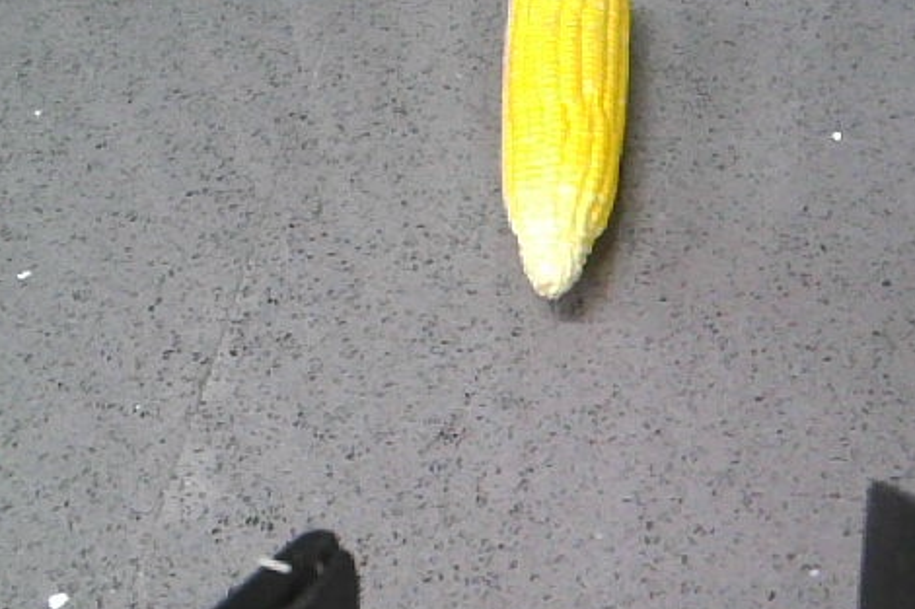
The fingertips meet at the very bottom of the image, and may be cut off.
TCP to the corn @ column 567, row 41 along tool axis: 285 millimeters
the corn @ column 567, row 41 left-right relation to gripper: left
